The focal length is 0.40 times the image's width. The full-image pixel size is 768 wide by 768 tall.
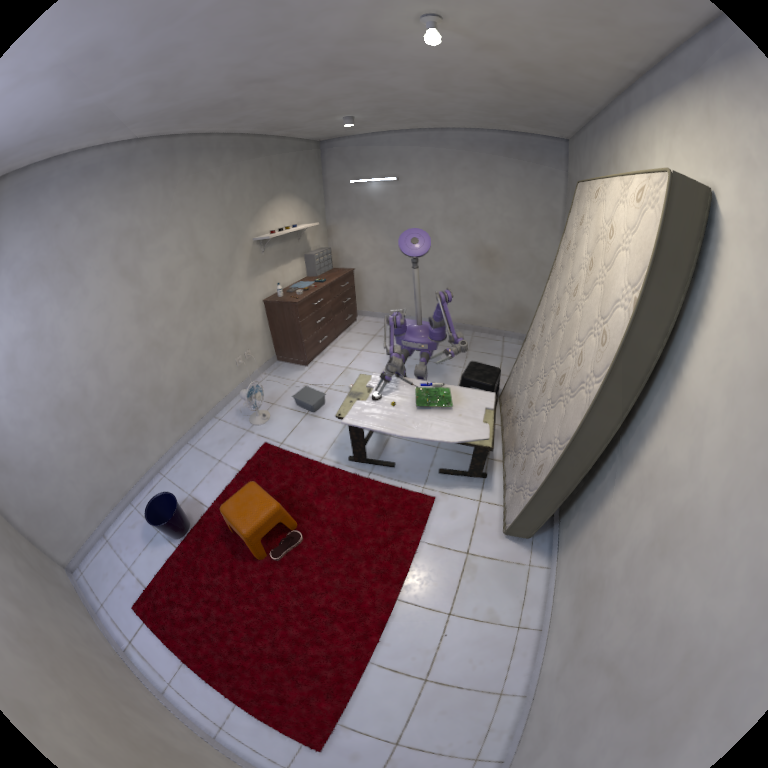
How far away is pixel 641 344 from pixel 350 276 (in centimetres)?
352.3

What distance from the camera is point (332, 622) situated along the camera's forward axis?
1.248m

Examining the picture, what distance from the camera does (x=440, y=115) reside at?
2053mm

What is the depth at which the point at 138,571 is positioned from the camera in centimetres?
131.9

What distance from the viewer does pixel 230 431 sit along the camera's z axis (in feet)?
8.186

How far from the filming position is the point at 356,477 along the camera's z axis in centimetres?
208.1

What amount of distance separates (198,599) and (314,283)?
10.627ft

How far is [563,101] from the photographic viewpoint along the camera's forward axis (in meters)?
1.163

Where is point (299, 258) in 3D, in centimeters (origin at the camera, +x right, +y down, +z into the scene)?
(-104.2, -154.8, 343.1)

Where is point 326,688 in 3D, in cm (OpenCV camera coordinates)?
(-28.2, 149.6, 93.4)

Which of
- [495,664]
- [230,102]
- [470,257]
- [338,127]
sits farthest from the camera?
[470,257]

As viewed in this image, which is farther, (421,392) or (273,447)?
(273,447)

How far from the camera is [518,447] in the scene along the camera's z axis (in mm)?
1849

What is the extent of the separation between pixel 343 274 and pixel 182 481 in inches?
114.20

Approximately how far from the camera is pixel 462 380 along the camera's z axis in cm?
250.5

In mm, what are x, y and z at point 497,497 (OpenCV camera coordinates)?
(776, 776, 1878)

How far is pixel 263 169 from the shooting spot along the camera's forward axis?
242.8cm

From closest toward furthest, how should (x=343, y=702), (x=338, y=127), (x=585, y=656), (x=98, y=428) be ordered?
1. (x=585, y=656)
2. (x=343, y=702)
3. (x=98, y=428)
4. (x=338, y=127)

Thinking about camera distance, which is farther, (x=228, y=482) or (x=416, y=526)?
(x=228, y=482)

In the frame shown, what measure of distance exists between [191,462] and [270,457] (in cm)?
75.9

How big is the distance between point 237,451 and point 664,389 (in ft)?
9.086

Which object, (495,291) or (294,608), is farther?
(495,291)

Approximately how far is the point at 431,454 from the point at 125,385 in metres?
2.423
